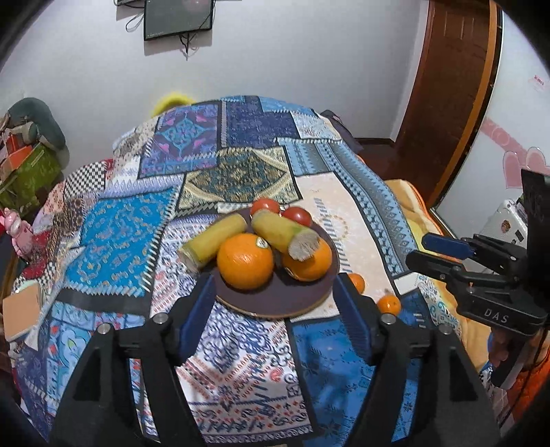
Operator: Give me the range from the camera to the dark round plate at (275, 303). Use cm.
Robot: roughly 23.7 centimeters
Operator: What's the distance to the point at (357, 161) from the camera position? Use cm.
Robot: roughly 47.7 centimeters
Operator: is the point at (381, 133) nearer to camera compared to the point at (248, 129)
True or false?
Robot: false
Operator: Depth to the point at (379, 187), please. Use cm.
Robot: roughly 38.4 centimeters
